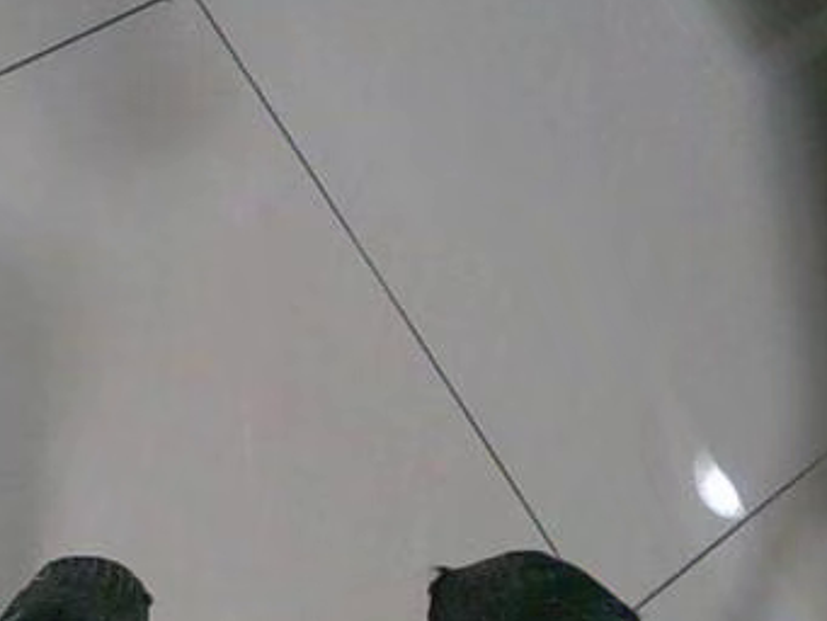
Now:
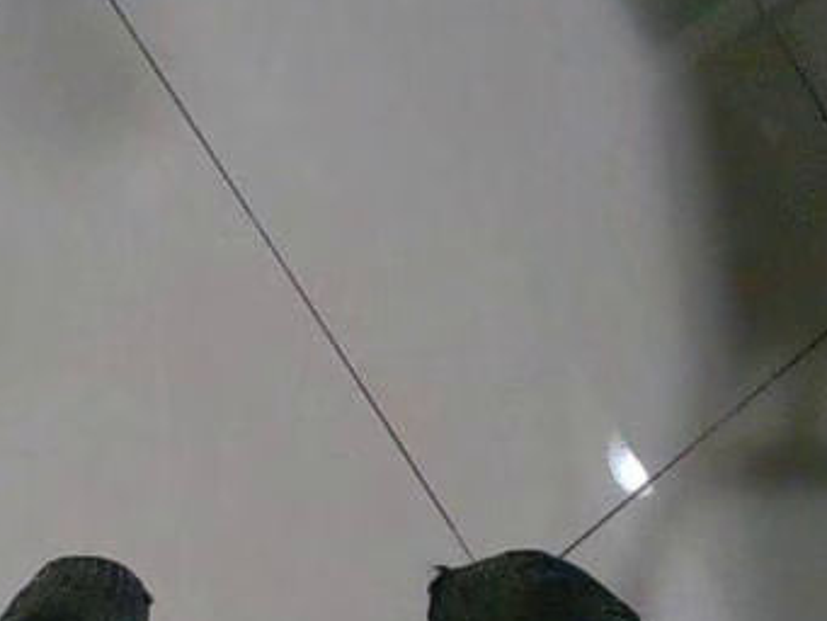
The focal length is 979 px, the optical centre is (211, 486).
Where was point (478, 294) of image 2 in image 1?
[581, 315]
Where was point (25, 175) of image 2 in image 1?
[130, 201]
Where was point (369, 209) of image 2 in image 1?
[470, 230]
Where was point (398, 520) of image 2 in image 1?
[500, 544]
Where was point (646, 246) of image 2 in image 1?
[754, 263]
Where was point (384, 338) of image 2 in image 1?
[485, 360]
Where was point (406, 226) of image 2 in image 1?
[506, 247]
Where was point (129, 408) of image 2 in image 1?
[231, 431]
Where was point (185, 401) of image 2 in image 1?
[286, 424]
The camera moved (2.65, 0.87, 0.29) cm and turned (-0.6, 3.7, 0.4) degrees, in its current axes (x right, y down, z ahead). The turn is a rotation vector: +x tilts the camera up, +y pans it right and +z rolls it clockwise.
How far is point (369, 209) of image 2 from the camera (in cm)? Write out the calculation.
Same point in image 1: (470, 230)
Lens distortion: small
Corrected for the turn = (470, 230) rotated by (0.6, -3.7, -0.4) degrees = (402, 221)
Shift in x = 402 - 369 = 33 px
Pixels from centre = 402 - 211 = 191 px
Depth = (focal length * move right - pixels from centre * move ahead) / shift = (979 * 2.65 - 191 * 0.29) / 33 = (2594.35 - 55.39) / 33 = 2538.96 / 33 = 76.9 cm
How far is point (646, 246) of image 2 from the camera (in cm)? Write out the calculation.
Same point in image 1: (754, 263)
Lens distortion: small
Corrected for the turn = (754, 263) rotated by (0.6, -3.7, -0.4) degrees = (674, 256)
Shift in x = 674 - 646 = 28 px
Pixels from centre = 674 - 211 = 463 px
Depth = (focal length * move right - pixels from centre * move ahead) / shift = (979 * 2.65 - 463 * 0.29) / 28 = (2594.35 - 134.27) / 28 = 2460.08 / 28 = 87.9 cm
